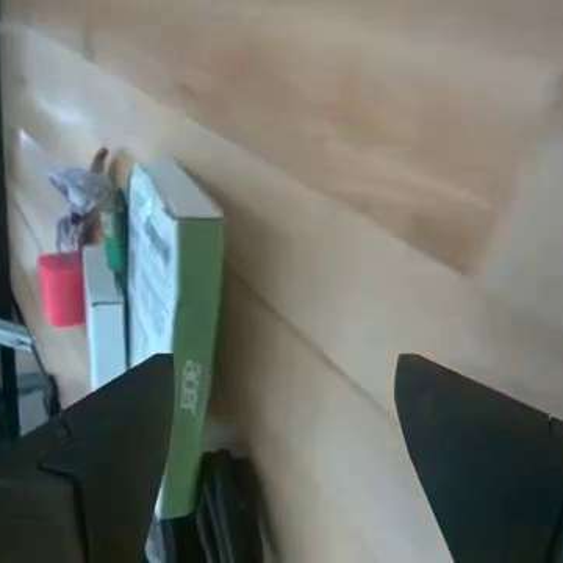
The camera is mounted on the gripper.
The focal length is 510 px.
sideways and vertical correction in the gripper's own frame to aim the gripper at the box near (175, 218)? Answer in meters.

It's 0.028 m to the left and 0.022 m up in the gripper's frame.

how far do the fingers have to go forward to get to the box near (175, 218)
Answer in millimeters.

Close to 48 mm.

